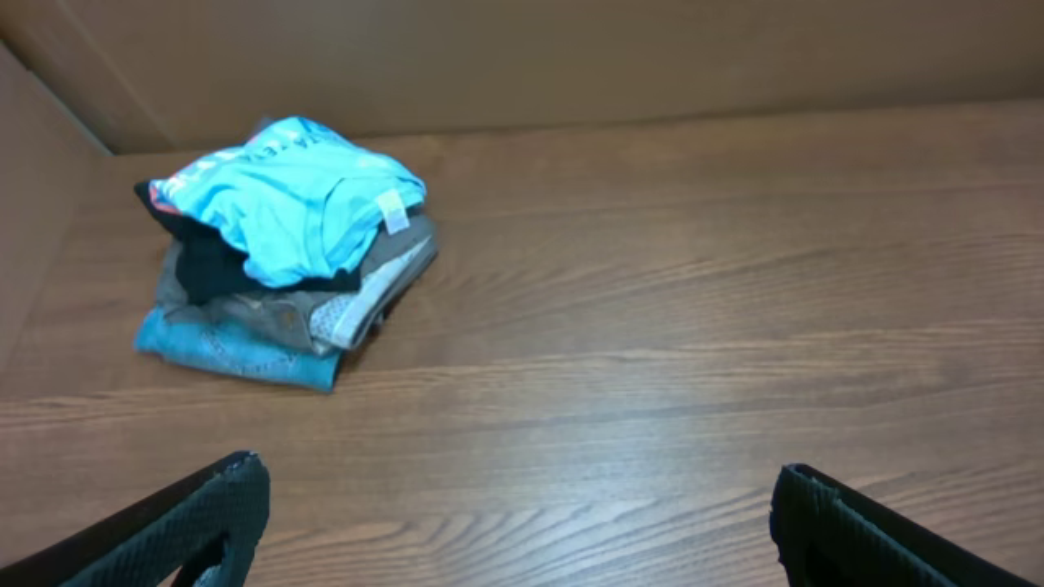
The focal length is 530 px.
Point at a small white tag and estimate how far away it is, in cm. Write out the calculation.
Pixel: (393, 211)
Edges: (386, 193), (400, 231)
Size in pixels = sqrt((400 - 386)**2 + (231 - 193)**2) = 40 px
Physical size ~ 4.6 cm
Distance = focal length * physical size / size in pixels = 530 * 4.6 / 40 = 61.0 cm
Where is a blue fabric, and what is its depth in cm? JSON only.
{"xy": [284, 189], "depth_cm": 53.3}
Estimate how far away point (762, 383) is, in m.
0.59
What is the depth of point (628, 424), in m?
0.57
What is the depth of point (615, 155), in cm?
77.0
